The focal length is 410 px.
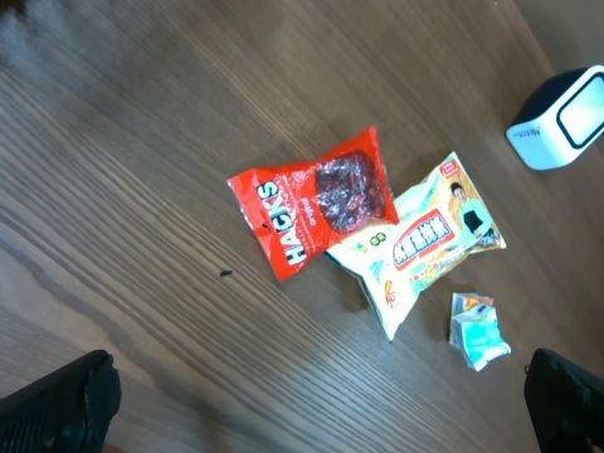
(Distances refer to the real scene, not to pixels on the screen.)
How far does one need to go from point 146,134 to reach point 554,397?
37.2cm

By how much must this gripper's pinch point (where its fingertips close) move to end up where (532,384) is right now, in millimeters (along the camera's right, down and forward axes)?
(49, 2, -5)

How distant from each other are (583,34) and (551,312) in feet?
1.353

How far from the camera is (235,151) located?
0.410 metres

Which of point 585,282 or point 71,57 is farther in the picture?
point 585,282

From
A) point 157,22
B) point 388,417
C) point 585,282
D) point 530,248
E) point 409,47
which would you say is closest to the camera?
point 157,22

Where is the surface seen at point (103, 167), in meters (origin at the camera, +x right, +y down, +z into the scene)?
(-0.173, -0.051, 0.365)

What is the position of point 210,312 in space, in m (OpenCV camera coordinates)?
(-0.091, 0.086, 0.414)

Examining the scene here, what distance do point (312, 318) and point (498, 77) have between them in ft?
1.343

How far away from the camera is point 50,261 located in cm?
35.6

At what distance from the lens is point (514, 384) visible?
0.608 m

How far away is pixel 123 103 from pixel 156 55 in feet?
0.173

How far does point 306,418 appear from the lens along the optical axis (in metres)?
0.468

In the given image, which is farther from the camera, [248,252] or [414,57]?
[414,57]

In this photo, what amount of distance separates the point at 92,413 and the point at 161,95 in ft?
1.121

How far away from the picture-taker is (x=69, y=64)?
34.9 cm

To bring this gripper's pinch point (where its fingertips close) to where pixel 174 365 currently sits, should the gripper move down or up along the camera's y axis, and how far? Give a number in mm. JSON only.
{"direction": "down", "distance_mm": 102}

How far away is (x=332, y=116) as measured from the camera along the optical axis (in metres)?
0.448

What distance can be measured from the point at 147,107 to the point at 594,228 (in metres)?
0.698

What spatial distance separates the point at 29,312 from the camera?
1.159 ft

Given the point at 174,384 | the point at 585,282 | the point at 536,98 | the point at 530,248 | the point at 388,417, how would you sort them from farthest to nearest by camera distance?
1. the point at 585,282
2. the point at 530,248
3. the point at 536,98
4. the point at 388,417
5. the point at 174,384

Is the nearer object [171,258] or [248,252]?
[171,258]

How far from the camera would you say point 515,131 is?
1.775 feet

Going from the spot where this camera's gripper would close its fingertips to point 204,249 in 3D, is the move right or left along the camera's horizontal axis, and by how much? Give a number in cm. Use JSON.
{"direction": "left", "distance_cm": 9.9}

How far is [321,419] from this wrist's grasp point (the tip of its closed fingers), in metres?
0.427

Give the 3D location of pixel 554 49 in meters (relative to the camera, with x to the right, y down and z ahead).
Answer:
(0.366, -0.257, 0.569)

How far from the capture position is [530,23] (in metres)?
0.557
